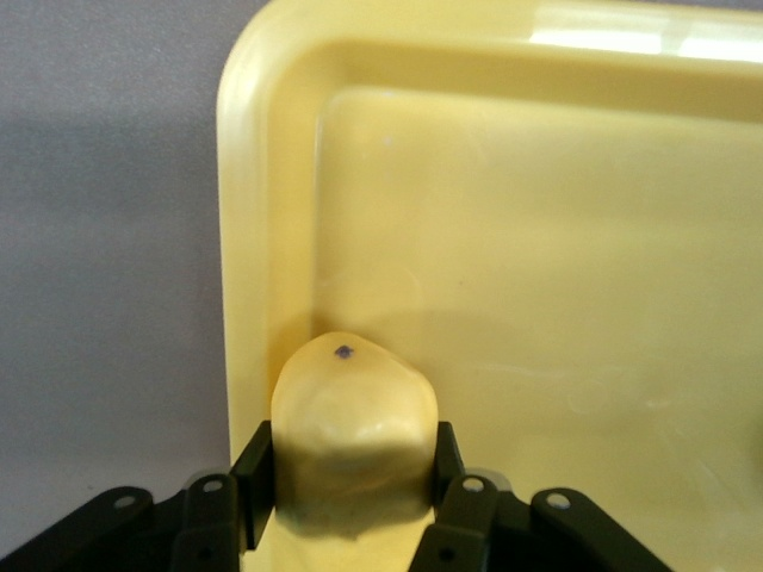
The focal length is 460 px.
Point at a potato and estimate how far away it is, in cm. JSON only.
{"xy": [353, 439], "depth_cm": 13.1}
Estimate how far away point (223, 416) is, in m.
0.201
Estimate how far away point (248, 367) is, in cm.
17.6
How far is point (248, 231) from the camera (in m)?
0.158
